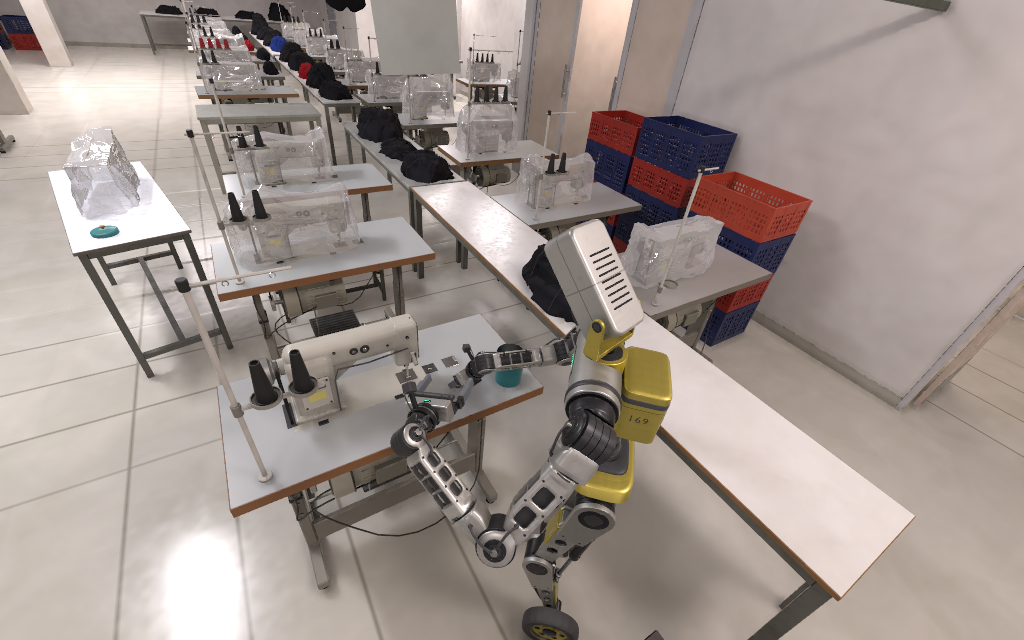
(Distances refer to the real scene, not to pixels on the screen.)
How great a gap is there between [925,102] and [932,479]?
6.854ft

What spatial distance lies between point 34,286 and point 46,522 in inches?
85.93

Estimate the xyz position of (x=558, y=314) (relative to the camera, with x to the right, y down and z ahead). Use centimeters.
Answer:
(21.8, -2.6, 202.1)

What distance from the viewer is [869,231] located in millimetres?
2734

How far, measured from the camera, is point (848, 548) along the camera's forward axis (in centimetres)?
124.4

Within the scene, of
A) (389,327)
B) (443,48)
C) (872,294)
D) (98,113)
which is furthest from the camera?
(98,113)

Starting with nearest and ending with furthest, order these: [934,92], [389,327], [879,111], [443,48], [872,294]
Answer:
1. [389,327]
2. [934,92]
3. [879,111]
4. [872,294]
5. [443,48]

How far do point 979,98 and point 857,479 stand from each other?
2206 mm

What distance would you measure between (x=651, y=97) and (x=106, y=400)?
4.474 meters

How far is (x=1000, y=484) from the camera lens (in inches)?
95.57

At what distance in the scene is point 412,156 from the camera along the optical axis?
3.325 meters

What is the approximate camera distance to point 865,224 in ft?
8.999

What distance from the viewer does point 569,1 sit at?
4390 mm

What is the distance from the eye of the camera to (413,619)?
165.8 cm

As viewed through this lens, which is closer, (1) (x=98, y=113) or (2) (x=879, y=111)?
(2) (x=879, y=111)

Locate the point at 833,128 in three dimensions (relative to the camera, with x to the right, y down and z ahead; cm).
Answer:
(205.5, -122.4, 275.9)

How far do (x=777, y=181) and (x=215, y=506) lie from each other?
3.920 meters

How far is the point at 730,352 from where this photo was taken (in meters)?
3.173

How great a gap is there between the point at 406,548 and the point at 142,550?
1.061 metres

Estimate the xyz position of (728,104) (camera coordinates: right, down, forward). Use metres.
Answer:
(1.647, -1.640, 3.285)

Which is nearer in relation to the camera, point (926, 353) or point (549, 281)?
point (549, 281)

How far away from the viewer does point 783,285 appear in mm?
3274
